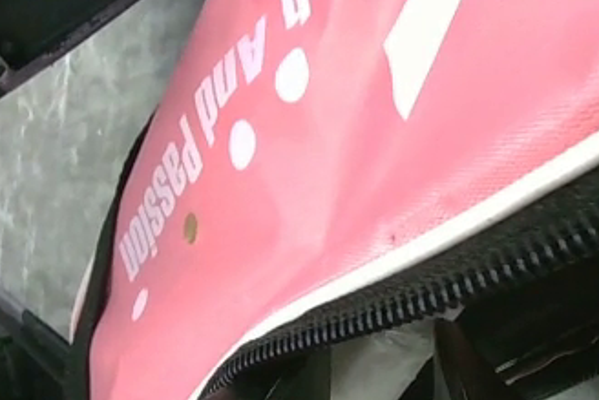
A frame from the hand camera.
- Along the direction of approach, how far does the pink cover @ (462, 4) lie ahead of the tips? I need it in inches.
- approximately 1.0 inches
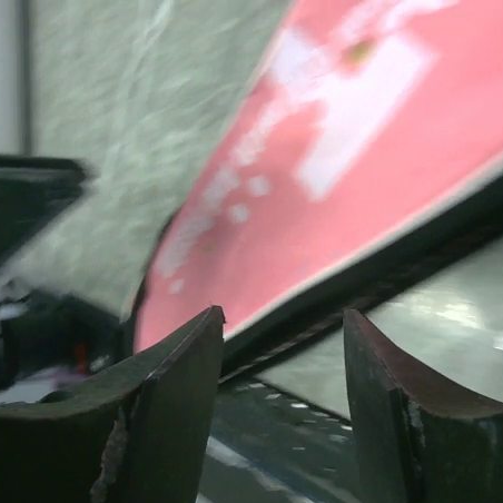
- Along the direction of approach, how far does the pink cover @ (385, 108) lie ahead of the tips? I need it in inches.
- approximately 4.0 inches
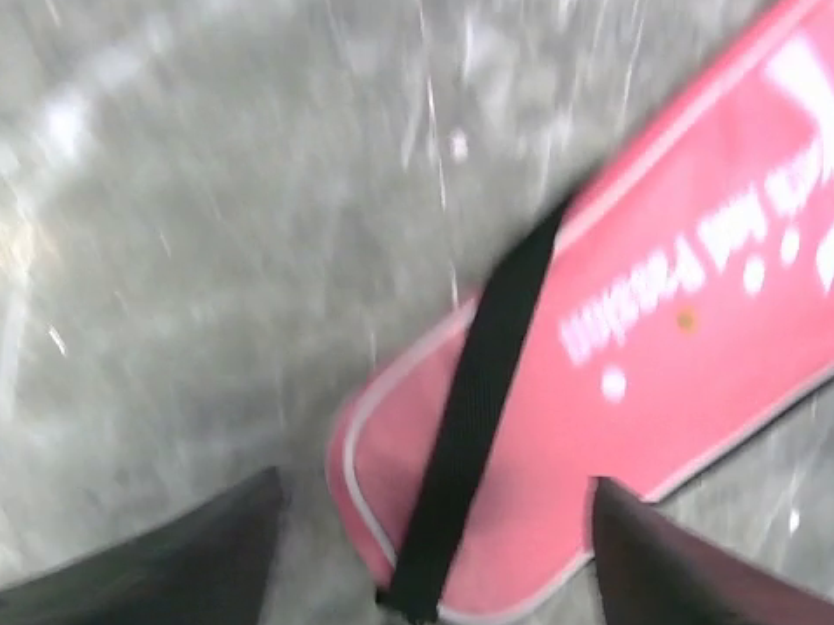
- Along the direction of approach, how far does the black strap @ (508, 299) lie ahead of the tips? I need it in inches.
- approximately 3.5 inches
